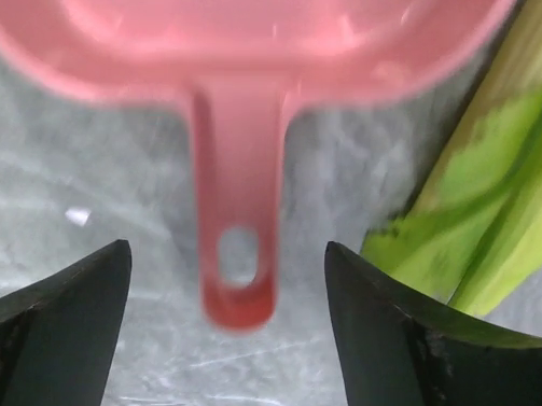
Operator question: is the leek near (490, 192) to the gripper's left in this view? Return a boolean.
False
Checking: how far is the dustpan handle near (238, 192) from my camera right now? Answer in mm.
141 millimeters
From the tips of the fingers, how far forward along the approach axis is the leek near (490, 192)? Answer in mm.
10 millimeters
